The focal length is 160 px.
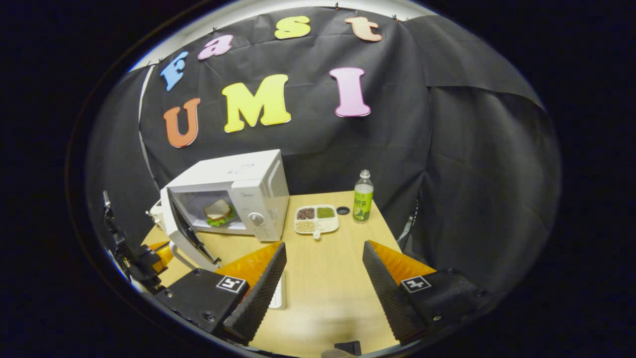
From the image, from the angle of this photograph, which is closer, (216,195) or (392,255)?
(392,255)

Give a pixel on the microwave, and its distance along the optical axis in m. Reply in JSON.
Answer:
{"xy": [238, 191], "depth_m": 0.358}

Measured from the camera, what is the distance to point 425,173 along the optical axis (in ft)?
2.473

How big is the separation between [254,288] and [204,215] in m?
0.639

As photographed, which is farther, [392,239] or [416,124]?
[416,124]

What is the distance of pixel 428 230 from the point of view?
746 mm

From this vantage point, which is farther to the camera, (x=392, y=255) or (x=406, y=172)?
(x=406, y=172)

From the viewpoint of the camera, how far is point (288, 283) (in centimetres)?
32.9

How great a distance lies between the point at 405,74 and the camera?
20.93 inches

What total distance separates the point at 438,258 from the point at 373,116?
3.097ft

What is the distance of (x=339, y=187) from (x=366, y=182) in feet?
1.272

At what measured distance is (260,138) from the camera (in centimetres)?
73.7

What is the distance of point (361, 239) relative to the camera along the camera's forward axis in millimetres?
459

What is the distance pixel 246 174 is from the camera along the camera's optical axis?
15.90 inches

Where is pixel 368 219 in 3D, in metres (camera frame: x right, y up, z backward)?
(0.176, -0.150, -0.545)

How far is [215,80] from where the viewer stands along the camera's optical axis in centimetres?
52.0

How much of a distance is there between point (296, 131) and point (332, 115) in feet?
0.618

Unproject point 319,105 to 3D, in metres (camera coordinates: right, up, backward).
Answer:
(-0.001, 0.408, -0.662)
